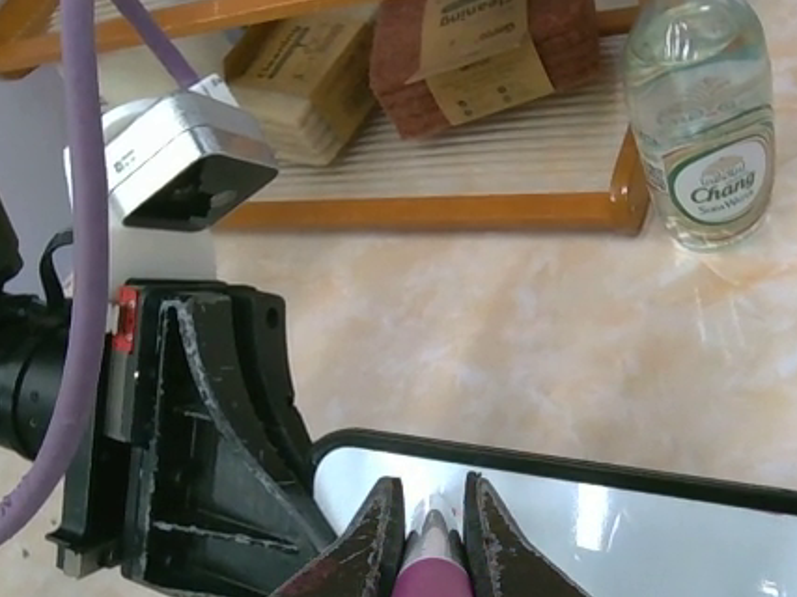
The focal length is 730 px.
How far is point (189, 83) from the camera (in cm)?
25.8
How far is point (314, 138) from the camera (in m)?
0.535
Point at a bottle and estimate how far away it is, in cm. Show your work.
Pixel: (704, 97)
Opposite edges: (624, 95), (771, 95)
Span in pixels = 771 - 624 = 147 px
Real span ~ 6.6 cm
Distance from the camera = focal length * real span / span in pixels = 730 * 6.6 / 147 = 32.8 cm
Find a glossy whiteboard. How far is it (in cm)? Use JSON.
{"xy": [758, 575], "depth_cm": 18.8}
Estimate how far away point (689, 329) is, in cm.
38.9
